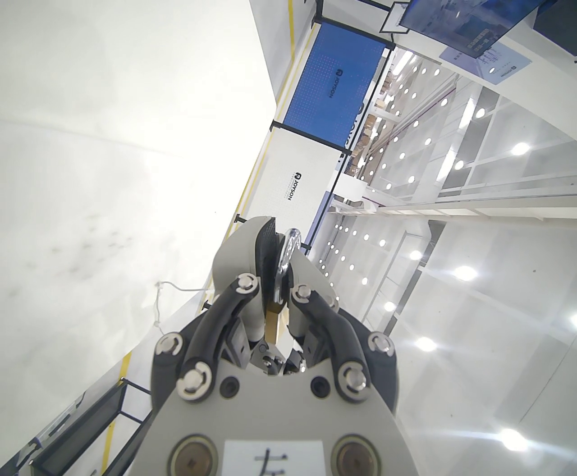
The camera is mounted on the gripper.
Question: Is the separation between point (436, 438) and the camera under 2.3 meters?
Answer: nope

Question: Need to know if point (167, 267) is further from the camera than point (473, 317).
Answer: nope

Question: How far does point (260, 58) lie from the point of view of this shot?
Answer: Point (260, 58) sits about 0.4 meters away.

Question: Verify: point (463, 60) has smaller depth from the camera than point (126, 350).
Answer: nope

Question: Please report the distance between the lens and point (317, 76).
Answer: 2.8 meters, roughly.

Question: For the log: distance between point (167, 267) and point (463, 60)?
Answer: They're about 3.8 meters apart.

